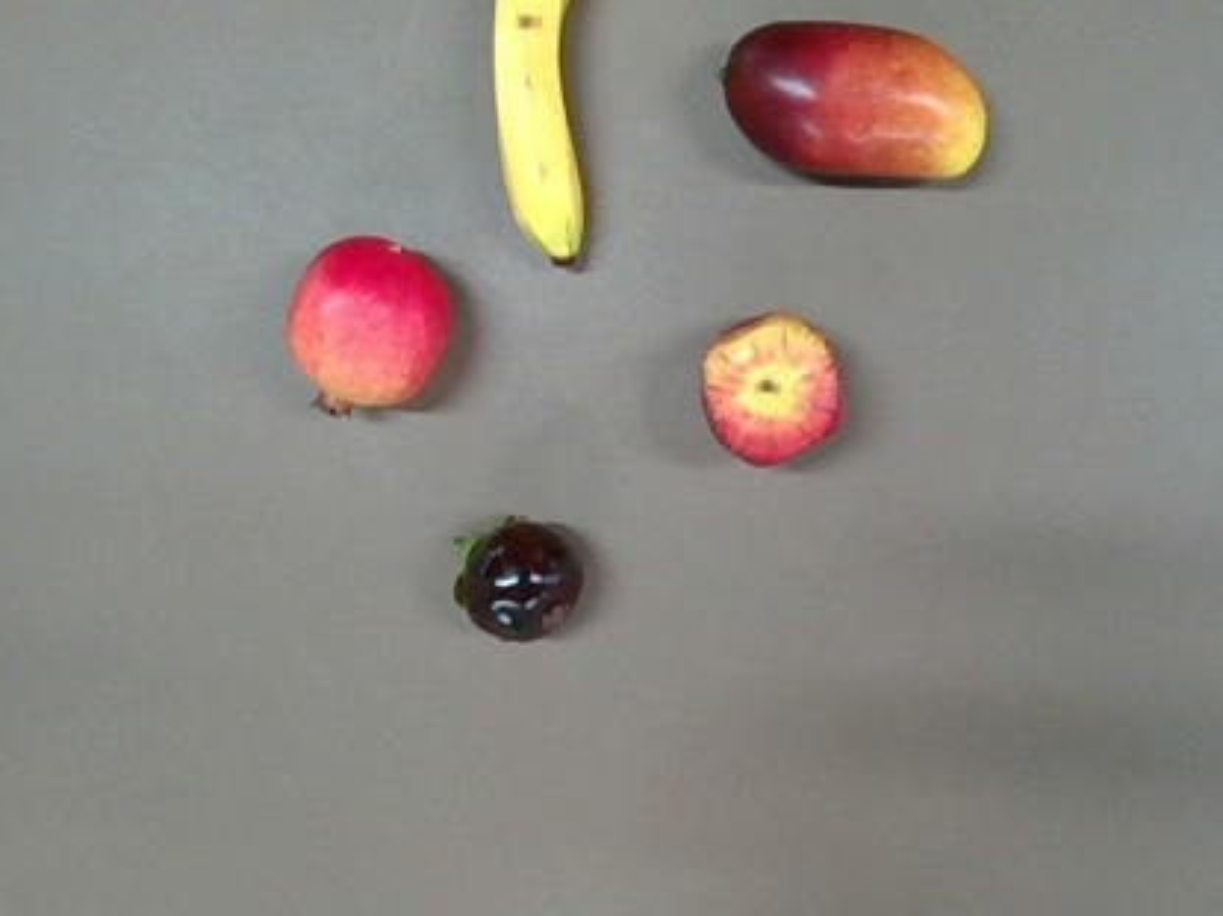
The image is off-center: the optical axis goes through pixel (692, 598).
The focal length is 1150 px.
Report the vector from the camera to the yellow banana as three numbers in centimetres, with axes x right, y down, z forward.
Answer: (-6.9, -20.8, 52.8)
